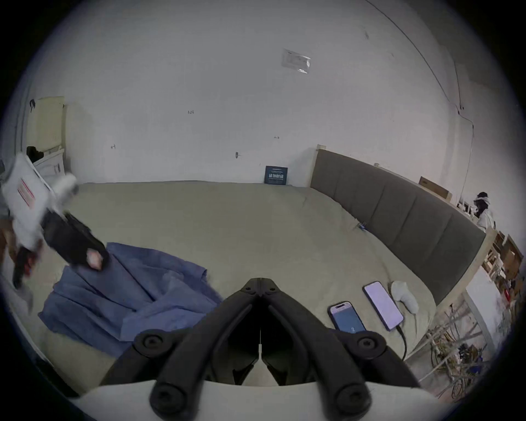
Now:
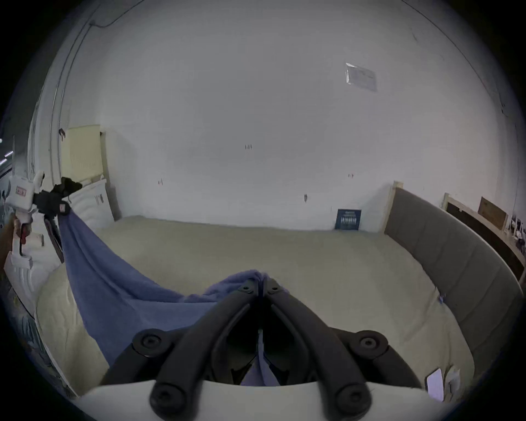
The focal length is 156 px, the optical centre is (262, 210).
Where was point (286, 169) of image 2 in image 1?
[221, 130]
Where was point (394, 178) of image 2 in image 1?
[318, 142]
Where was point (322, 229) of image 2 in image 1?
[251, 183]
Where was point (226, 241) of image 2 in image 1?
[168, 189]
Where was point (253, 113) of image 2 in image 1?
[198, 85]
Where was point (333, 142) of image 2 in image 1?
[262, 110]
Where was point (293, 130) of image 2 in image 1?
[229, 99]
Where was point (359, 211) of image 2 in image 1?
[286, 169]
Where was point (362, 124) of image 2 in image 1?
[290, 97]
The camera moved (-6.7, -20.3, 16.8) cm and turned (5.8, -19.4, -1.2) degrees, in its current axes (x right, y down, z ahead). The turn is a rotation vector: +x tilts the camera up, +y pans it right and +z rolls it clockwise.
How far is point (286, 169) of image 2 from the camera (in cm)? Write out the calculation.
Match in image 1: (221, 130)
Lens distortion: too large to triangulate
Depth by eye: about 84.5 cm
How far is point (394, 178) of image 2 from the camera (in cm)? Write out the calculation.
Match in image 1: (318, 142)
Lens distortion: too large to triangulate
Depth by eye: about 77.7 cm
